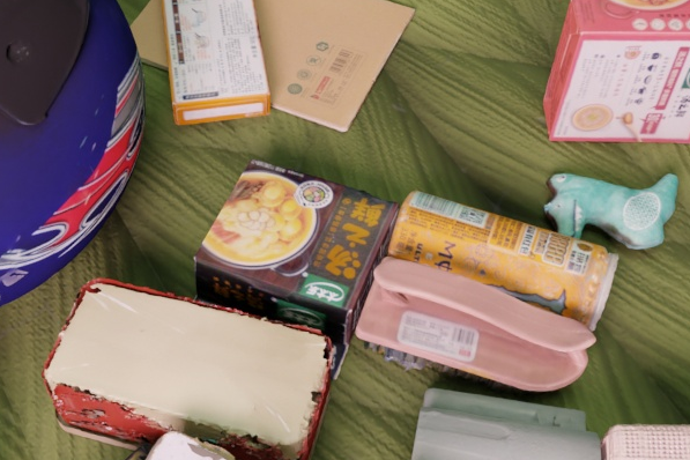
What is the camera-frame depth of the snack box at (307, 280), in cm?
72.7
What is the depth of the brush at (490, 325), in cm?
68.1
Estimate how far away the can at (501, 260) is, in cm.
71.8
